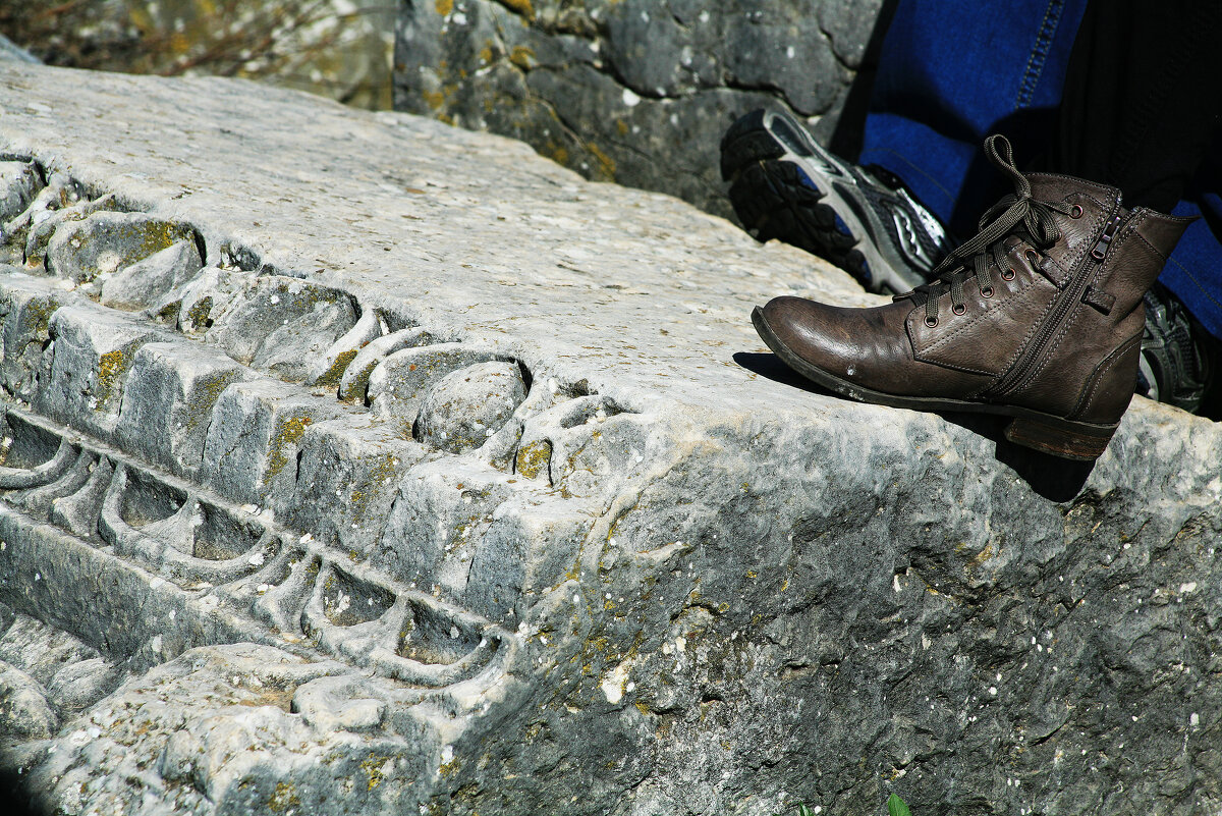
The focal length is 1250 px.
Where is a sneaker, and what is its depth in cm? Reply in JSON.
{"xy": [829, 203], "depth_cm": 112.6}
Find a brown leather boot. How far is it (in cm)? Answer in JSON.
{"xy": [1004, 319], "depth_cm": 81.5}
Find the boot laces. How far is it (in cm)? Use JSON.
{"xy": [991, 237], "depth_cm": 82.7}
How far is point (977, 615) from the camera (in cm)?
88.1
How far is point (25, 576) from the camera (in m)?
0.839
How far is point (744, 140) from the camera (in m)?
1.147
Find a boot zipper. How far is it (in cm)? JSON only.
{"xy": [1057, 317], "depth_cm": 81.7}
